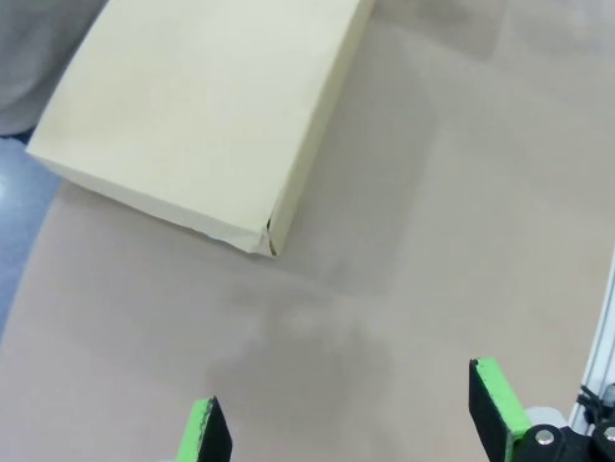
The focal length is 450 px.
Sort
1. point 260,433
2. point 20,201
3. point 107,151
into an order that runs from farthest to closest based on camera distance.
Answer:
point 20,201
point 260,433
point 107,151

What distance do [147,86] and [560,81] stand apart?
459 millimetres

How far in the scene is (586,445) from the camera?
0.260ft

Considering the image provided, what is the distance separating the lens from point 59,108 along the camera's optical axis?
0.323 m

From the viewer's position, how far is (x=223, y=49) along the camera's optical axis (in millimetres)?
334

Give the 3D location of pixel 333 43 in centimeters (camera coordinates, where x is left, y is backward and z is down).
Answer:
(-2.0, -33.8, -15.0)

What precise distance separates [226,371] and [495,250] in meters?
0.289

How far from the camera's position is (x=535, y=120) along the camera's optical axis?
0.457m

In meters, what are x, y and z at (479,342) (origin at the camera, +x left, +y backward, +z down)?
(-0.168, -0.408, 0.107)

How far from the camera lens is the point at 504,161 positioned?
1.462 ft

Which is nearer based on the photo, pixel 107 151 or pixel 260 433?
pixel 107 151

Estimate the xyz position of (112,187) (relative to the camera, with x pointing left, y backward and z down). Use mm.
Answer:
(161, -349, -37)

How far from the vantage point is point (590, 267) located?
42.5cm

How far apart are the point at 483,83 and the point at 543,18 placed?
15.9cm

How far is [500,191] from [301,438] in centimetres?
31.8

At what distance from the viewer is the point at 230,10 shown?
0.342 meters

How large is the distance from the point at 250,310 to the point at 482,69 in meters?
0.366

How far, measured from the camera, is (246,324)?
0.410m

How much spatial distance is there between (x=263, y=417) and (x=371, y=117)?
314 millimetres

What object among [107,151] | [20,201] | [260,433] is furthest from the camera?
[20,201]

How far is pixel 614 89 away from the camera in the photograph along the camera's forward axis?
0.474m

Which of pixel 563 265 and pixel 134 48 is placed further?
pixel 563 265
